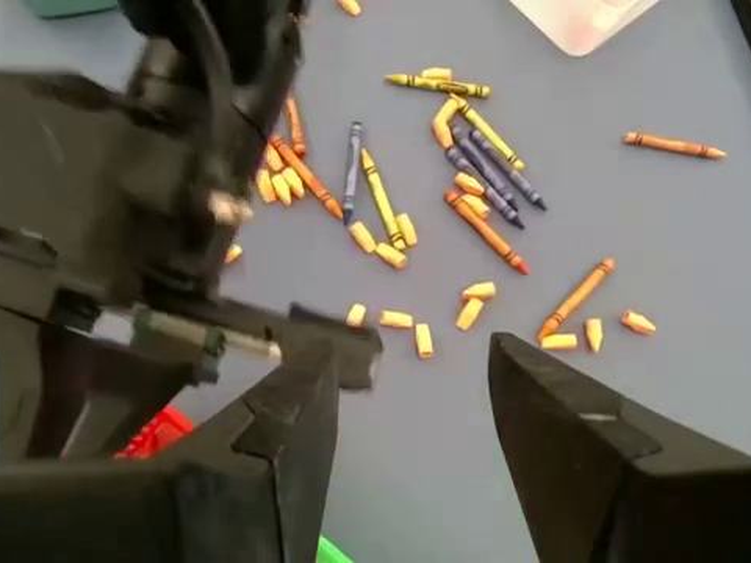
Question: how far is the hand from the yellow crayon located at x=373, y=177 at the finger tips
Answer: around 319 millimeters

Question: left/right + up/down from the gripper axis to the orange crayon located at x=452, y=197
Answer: right: 59 millimeters, down: 28 millimeters

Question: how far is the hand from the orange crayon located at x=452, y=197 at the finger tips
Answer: around 321 millimeters

